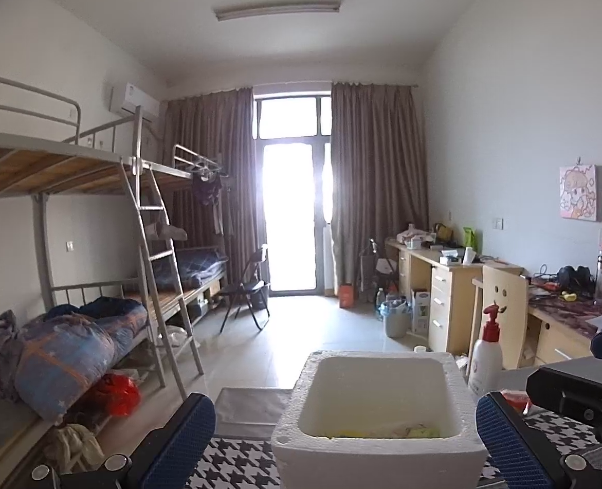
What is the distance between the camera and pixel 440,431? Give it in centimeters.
27.7 cm.
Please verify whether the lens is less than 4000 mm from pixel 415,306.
Yep.
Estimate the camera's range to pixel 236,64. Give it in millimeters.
3566 mm.
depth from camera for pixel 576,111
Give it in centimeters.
111.8 cm.
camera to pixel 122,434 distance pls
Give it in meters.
1.305 m.
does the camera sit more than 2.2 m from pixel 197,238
Yep.
